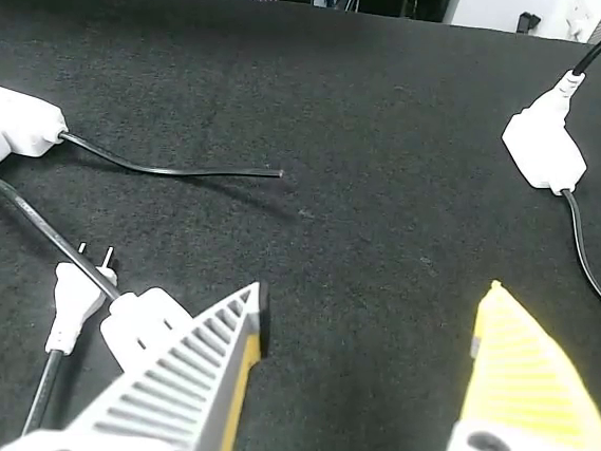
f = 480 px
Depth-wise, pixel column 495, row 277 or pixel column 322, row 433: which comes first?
pixel column 322, row 433
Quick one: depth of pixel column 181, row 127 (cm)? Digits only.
28.7
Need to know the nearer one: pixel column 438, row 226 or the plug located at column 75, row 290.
plug located at column 75, row 290
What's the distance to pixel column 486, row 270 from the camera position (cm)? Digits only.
24.3
